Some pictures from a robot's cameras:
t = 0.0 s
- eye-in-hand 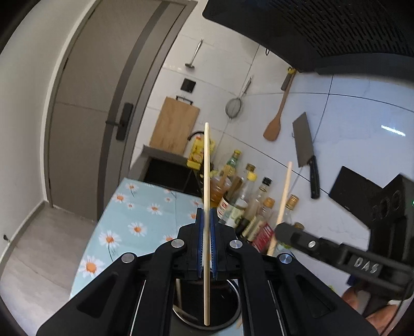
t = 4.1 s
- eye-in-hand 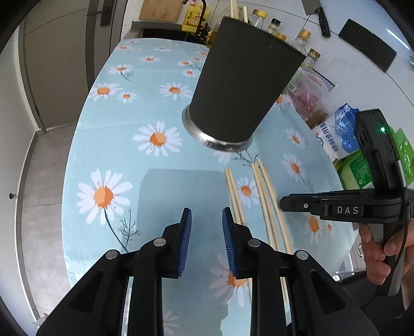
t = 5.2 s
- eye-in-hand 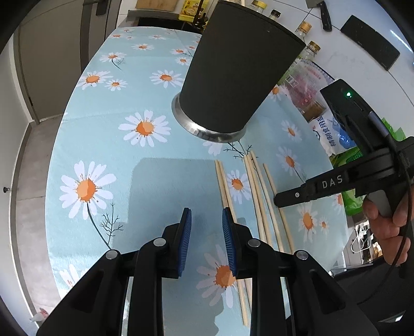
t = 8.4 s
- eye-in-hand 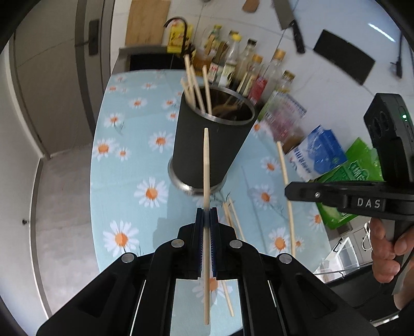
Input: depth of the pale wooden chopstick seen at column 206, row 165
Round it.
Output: 15 cm
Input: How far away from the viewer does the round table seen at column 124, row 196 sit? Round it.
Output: 26 cm
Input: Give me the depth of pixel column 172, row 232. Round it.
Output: 25 cm
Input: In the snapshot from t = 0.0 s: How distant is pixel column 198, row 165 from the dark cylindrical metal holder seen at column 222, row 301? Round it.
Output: 99 cm
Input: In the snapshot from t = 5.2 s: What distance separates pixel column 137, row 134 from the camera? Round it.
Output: 17 cm
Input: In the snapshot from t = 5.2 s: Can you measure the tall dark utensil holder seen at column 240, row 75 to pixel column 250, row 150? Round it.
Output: 12 cm
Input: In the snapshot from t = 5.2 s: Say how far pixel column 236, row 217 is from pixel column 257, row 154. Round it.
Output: 11 cm
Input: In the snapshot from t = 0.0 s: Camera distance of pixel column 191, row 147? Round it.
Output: 117 cm
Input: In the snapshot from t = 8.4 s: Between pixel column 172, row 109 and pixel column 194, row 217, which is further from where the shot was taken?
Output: Pixel column 172, row 109
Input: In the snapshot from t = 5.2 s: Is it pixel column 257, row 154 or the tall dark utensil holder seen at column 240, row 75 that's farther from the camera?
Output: Pixel column 257, row 154
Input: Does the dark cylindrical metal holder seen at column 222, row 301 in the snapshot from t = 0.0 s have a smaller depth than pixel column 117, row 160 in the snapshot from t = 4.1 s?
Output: Nope
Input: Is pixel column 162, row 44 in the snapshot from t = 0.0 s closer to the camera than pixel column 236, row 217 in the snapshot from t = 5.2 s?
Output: Nope
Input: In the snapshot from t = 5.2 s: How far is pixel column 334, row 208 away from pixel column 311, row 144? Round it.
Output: 15 cm
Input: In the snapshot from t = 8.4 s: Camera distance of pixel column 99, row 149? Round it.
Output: 29 cm
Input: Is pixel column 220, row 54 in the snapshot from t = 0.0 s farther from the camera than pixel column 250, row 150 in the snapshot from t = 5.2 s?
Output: Yep
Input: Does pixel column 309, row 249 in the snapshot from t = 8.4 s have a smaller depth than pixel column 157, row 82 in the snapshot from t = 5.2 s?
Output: Nope
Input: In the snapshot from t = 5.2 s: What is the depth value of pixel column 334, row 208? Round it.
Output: 24 cm
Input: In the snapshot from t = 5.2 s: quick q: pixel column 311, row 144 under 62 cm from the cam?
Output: Yep
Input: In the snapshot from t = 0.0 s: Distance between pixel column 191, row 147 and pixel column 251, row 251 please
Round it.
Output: 113 cm
